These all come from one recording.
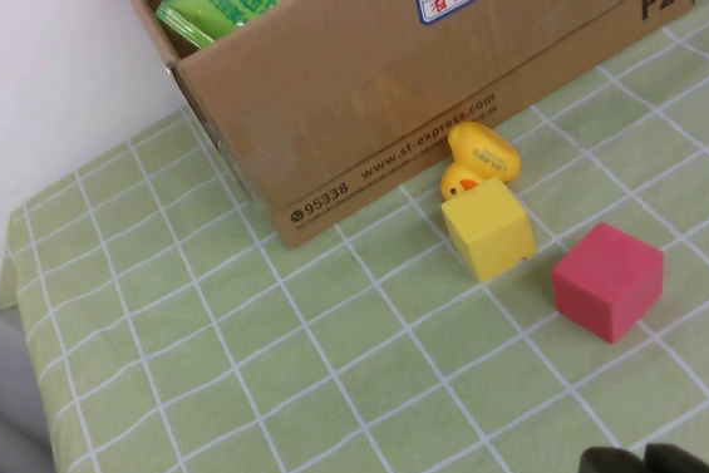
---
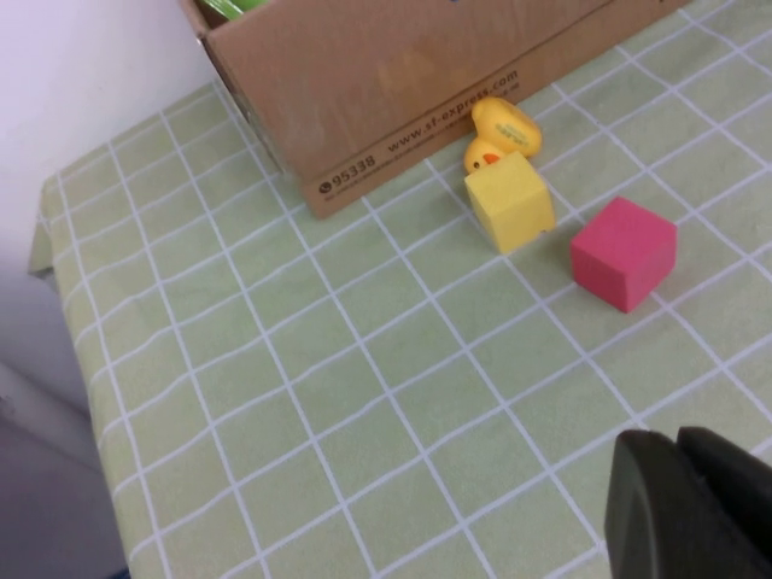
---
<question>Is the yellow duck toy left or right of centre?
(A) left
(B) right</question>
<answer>(B)</answer>
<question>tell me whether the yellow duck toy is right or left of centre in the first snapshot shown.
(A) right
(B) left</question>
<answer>(A)</answer>
